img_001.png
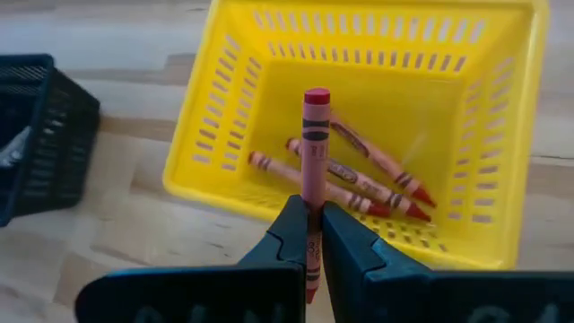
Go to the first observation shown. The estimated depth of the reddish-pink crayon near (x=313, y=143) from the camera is 9.0cm.
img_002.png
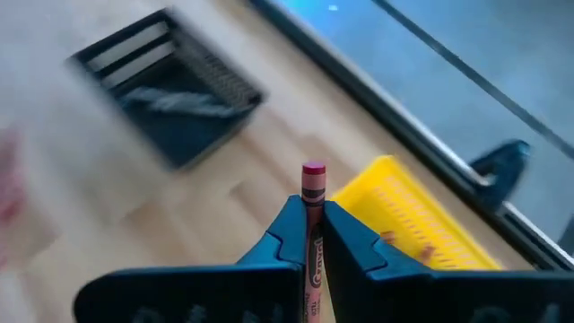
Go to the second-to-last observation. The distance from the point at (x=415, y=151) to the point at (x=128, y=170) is 20.5cm.
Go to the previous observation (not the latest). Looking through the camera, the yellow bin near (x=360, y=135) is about 17.6cm away.
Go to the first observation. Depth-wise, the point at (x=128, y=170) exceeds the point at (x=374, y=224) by 7.0cm.
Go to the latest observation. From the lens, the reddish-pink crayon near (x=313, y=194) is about 10.2cm away.
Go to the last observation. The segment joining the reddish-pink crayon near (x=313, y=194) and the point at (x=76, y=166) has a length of 28.4cm.
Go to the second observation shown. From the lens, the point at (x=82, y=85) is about 31.7cm away.
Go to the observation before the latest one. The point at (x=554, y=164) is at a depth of 15.3cm.
